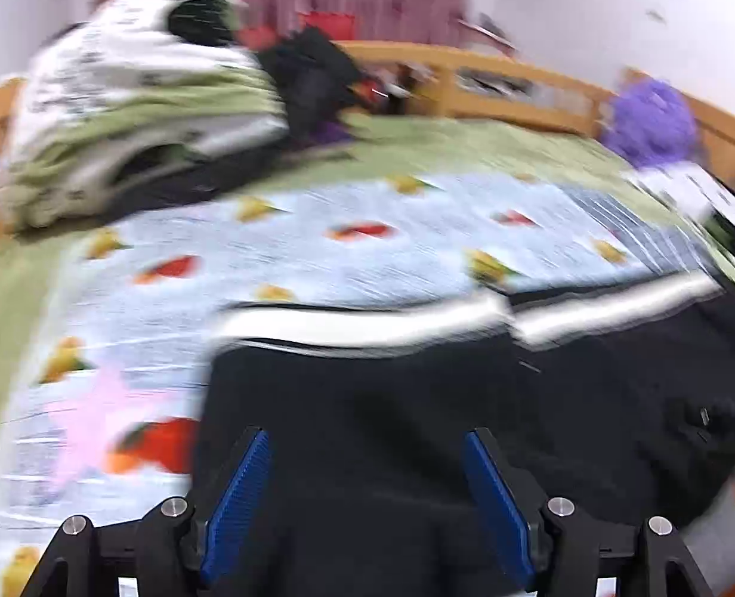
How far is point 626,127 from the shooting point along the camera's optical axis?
0.987 m

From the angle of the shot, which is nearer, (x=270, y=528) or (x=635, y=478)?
(x=270, y=528)

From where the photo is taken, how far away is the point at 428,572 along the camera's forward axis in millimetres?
157

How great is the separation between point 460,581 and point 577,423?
0.150 m

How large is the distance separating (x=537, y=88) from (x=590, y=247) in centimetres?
190.5

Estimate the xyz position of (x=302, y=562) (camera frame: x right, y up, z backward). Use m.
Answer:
(-0.036, -0.141, -0.159)

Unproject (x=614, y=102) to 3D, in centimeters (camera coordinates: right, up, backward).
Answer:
(91.4, 77.1, -100.3)

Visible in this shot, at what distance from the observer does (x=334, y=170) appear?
666 mm

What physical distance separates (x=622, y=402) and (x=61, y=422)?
48.7 centimetres

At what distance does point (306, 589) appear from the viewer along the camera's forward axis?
0.481ft

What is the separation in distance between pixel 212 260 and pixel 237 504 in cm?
37.5

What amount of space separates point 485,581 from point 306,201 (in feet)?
1.689

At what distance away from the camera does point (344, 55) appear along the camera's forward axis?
2.269 feet

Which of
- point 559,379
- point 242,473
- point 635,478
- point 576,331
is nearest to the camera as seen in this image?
point 242,473

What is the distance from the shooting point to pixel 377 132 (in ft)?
2.888

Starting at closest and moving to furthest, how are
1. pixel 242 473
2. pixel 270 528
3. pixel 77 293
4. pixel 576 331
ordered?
pixel 242 473 → pixel 270 528 → pixel 576 331 → pixel 77 293

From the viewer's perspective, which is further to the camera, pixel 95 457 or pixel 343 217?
pixel 343 217

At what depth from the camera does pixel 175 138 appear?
50.9 centimetres

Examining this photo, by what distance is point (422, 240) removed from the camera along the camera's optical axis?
1.464 ft

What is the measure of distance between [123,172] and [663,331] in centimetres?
80.4

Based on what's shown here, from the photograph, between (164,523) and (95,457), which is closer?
(164,523)

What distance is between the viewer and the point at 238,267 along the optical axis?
396mm

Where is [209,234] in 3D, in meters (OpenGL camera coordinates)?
(-0.215, 0.092, -0.467)
